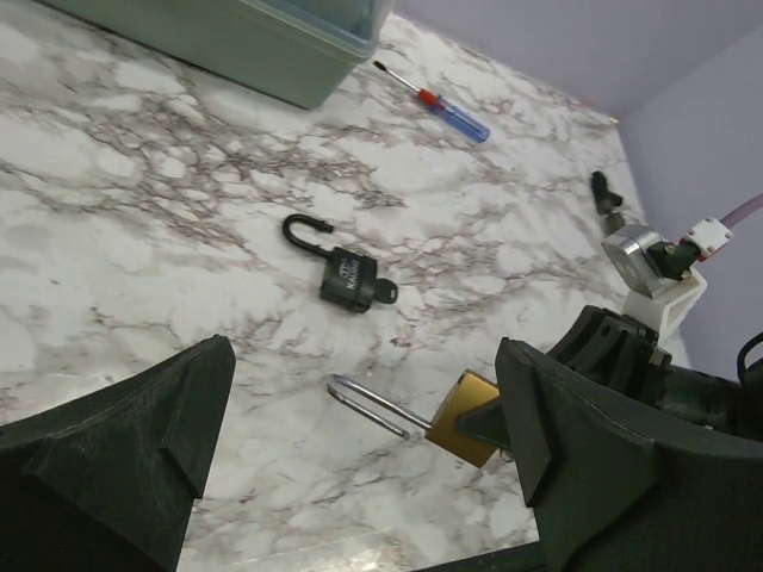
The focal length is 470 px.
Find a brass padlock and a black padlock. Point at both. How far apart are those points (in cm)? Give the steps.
Brass padlock: at (472, 390), depth ~ 30.6 cm
Black padlock: at (351, 285), depth ~ 44.5 cm
Difference across the image ~ 11.4 cm
Depth difference = 44.5 - 30.6 = 13.9 cm
Distance = sqrt(difference across the image**2 + depth difference**2) = sqrt(11.4**2 + 13.9**2) = 18.0 cm
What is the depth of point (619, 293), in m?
0.735
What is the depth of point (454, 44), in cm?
73.3
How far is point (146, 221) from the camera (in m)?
0.391
